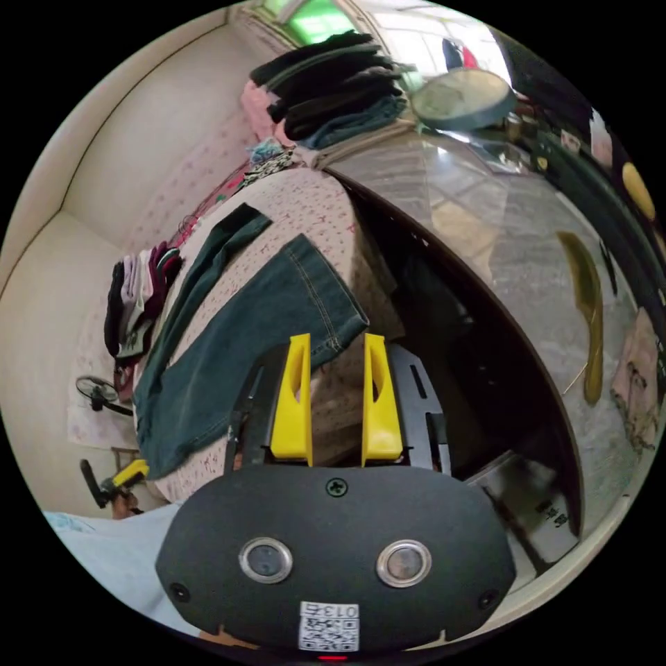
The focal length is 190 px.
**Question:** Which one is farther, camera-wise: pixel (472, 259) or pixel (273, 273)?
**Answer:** pixel (273, 273)

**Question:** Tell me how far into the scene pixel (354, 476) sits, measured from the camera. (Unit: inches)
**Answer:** 1.9

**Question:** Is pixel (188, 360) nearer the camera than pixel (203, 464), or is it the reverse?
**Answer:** pixel (203, 464)

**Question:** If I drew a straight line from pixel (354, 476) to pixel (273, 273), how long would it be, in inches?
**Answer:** 17.2

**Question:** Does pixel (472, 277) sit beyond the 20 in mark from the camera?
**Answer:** No.

